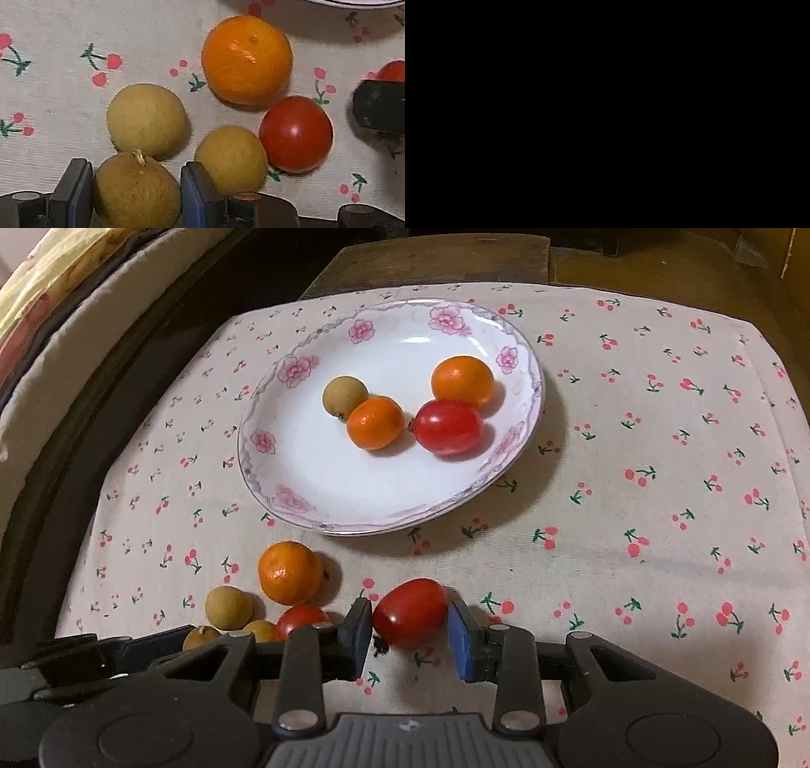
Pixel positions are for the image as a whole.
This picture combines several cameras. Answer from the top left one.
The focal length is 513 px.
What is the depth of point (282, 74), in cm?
18.1
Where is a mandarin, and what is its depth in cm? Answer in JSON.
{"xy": [245, 59], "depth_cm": 17.8}
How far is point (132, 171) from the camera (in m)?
0.15
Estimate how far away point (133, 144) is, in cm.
16.9
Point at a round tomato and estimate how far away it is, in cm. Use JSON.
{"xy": [297, 134], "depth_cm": 17.2}
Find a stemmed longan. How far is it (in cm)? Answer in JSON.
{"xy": [136, 196], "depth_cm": 14.4}
